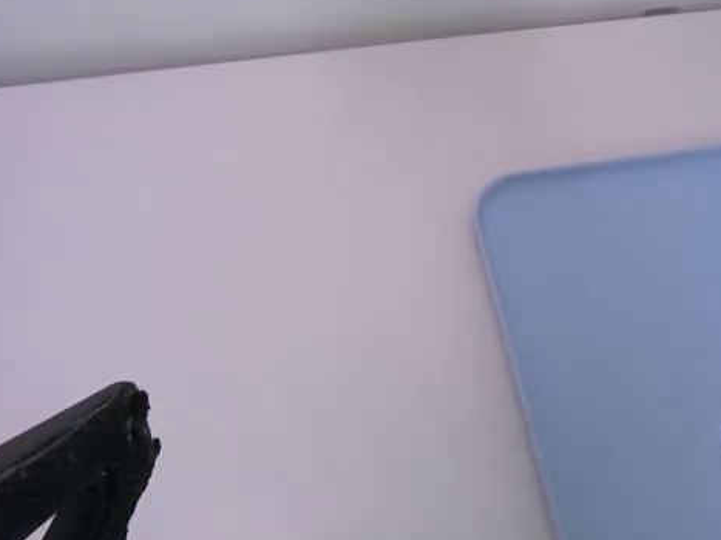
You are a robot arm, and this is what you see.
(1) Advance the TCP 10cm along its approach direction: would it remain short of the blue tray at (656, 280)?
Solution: Yep
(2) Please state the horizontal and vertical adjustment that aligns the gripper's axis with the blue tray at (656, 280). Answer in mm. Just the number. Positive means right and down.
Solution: [+136, +142]
